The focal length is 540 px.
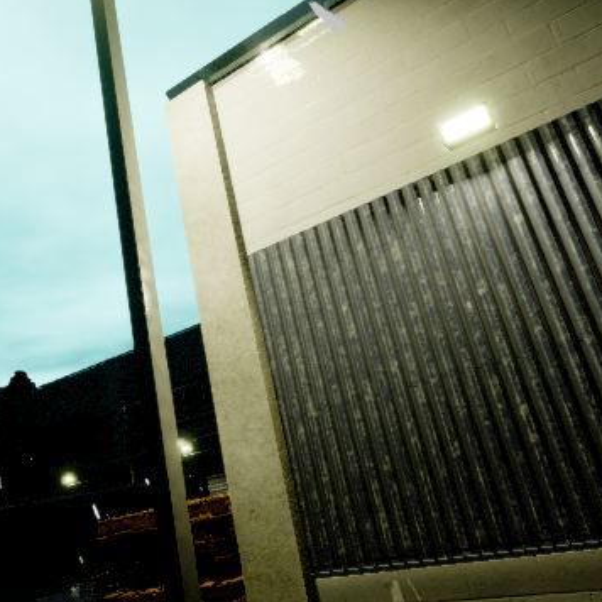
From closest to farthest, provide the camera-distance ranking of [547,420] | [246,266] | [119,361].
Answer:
[547,420], [246,266], [119,361]

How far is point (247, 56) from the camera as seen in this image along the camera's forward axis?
22.4 feet

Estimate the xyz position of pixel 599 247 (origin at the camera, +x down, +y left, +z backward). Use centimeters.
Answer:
(-45, -248, -472)

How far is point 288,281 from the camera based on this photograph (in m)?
6.08

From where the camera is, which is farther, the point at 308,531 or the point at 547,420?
the point at 308,531

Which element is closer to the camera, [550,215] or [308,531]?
[550,215]

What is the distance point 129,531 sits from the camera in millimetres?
7024

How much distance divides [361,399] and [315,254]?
164cm

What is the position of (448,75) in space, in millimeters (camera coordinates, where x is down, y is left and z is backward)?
(-2307, -1485, -5592)

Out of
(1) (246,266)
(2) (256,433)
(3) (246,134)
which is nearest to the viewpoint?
(2) (256,433)

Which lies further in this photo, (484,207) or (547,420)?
(484,207)

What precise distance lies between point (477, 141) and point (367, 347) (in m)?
2.28

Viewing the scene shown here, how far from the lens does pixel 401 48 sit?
232 inches

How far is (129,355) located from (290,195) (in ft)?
74.8

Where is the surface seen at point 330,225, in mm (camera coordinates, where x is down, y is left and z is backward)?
(-828, -300, -5946)

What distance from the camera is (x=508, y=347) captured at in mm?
4923

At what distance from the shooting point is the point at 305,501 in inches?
219

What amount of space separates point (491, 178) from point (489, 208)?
30cm

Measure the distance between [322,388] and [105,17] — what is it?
14.2 feet

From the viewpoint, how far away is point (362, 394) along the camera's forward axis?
5.47 meters

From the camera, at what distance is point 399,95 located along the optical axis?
5.81 meters

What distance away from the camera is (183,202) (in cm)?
677

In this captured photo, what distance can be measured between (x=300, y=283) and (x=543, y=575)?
11.3ft
